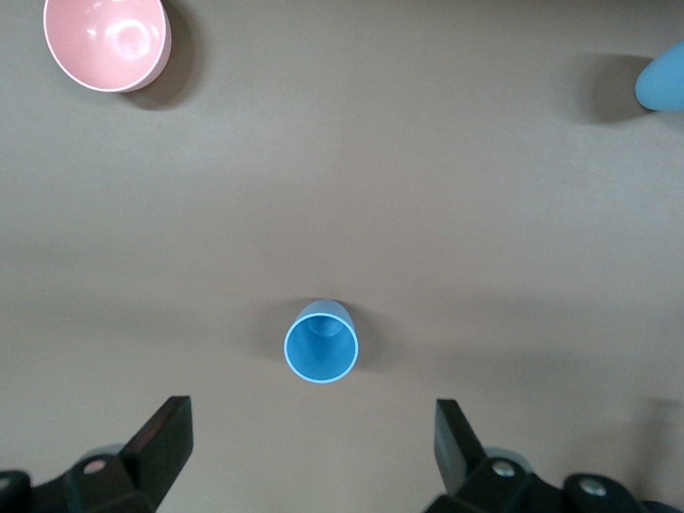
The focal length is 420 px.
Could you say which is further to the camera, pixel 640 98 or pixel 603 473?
pixel 603 473

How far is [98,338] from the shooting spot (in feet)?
1.85

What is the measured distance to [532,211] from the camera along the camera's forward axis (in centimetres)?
50.5

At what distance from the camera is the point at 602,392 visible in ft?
1.77

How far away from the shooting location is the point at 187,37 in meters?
0.49

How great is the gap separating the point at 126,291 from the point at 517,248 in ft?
1.68

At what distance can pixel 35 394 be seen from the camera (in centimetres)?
58.5

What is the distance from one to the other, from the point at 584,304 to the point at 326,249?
334 mm

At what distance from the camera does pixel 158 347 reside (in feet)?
1.85

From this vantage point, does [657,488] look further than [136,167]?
Yes

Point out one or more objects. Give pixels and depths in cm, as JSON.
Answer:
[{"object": "blue cup", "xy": [664, 76], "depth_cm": 41.9}]

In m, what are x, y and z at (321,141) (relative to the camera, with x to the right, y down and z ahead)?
(-0.029, -0.143, 0.505)

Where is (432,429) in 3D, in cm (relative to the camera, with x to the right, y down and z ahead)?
(11.9, 23.3, 56.1)

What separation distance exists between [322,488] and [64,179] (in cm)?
54.6

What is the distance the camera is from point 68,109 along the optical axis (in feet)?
1.69

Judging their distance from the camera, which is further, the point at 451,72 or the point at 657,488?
the point at 657,488

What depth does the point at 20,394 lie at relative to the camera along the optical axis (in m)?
0.59

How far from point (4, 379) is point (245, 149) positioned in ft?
1.58
